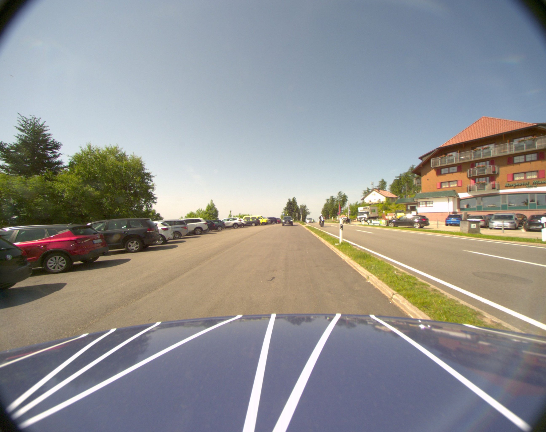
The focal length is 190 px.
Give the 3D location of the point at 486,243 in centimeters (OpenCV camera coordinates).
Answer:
(1124, 133, 1014)

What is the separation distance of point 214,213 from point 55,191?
22258mm

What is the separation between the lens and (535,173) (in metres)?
30.7

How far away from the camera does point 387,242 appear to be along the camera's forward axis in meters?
11.0

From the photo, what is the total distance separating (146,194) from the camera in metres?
17.8

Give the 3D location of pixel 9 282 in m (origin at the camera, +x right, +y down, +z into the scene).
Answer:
(-5.63, 1.36, 4.08)

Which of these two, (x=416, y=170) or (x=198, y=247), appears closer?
(x=198, y=247)

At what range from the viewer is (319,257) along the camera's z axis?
761cm

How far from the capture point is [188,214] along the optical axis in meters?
32.9

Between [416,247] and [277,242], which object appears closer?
[416,247]

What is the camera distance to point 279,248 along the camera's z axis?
9.78 meters

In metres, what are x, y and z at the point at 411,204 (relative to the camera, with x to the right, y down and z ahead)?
(37.88, -3.78, 52.78)

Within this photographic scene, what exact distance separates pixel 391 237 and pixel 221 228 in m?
18.8

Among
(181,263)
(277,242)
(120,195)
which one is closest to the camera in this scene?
(181,263)

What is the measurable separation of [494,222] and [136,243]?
32.3 m

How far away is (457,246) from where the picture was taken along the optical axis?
9196 millimetres

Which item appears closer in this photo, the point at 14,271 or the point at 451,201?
the point at 14,271

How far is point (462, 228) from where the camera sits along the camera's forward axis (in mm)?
12700

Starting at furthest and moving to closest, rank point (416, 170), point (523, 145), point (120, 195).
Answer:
point (416, 170), point (523, 145), point (120, 195)

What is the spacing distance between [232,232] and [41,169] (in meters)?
15.3

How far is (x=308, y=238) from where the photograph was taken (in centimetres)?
1352

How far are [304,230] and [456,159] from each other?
37357mm

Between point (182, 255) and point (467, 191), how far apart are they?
4972 centimetres
